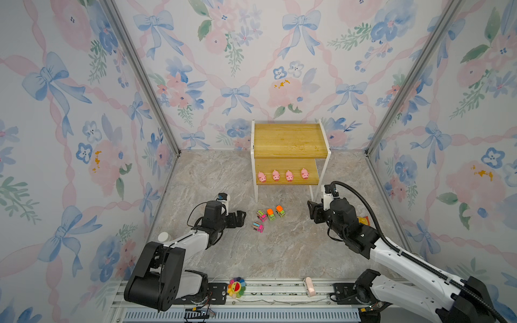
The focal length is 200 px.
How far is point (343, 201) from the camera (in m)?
0.62
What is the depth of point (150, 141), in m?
1.00
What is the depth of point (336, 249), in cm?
86.6
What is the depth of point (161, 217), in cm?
96.1
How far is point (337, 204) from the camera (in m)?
0.61
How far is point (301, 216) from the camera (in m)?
0.96
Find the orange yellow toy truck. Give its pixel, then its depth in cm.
(279, 210), 94.6 cm
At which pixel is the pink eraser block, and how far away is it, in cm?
(312, 292), 74.1 cm
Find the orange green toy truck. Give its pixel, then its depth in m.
(270, 213), 0.936 m
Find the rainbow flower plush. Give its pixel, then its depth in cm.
(237, 286), 76.2 cm
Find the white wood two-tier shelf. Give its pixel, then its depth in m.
(282, 154), 0.762 m
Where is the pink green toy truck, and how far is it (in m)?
(261, 215), 0.930 m
